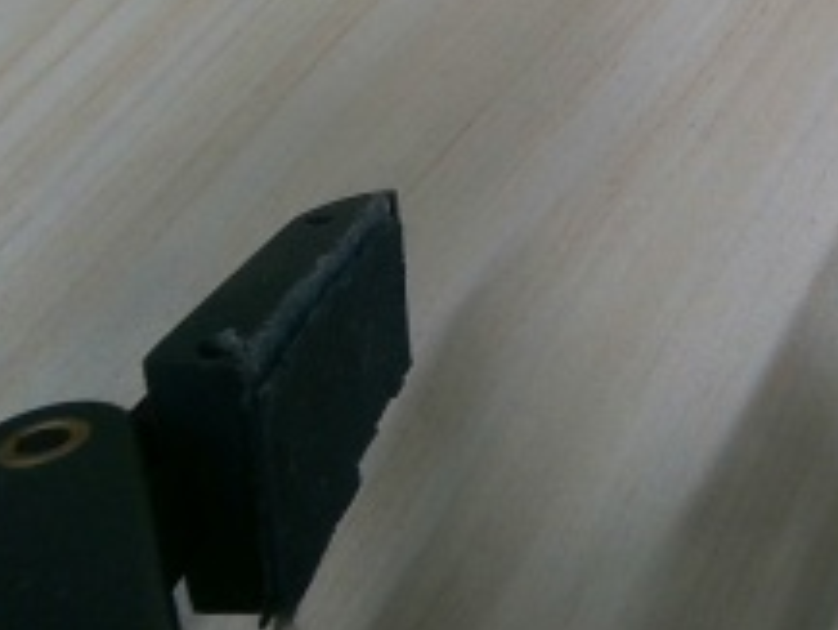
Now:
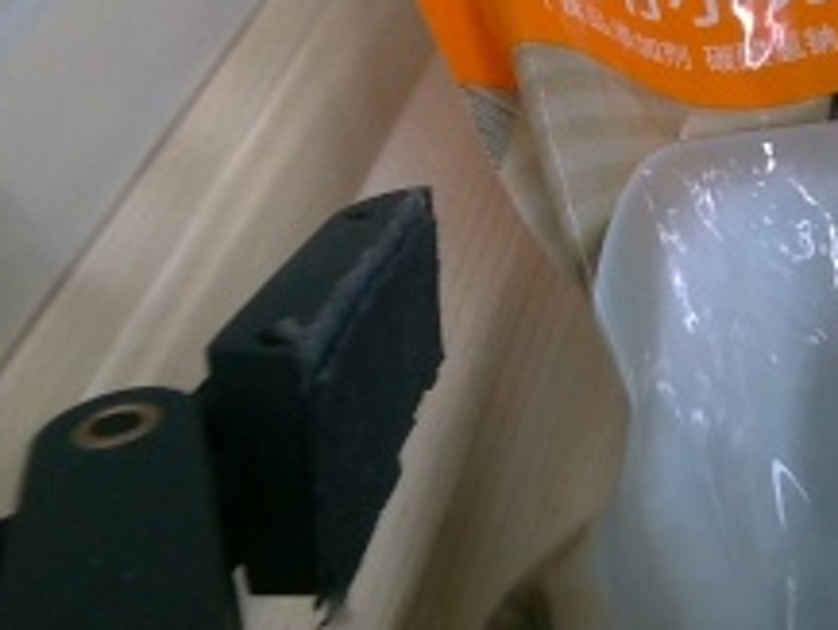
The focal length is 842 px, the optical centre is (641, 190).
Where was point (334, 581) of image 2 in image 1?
on the gripper
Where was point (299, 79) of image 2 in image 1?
out of view
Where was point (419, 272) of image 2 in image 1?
on the gripper
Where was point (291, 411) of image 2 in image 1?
on the gripper
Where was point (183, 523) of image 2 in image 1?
on the gripper
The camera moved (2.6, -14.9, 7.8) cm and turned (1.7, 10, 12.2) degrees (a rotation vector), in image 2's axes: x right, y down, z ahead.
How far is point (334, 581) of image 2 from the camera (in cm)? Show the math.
Same point in image 1: it moves with the camera, so can't triangulate
Depth by eye ≈ 6.7 cm
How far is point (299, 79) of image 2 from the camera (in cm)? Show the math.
Same point in image 1: out of view, so can't triangulate
Depth by eye ≈ 14.1 cm
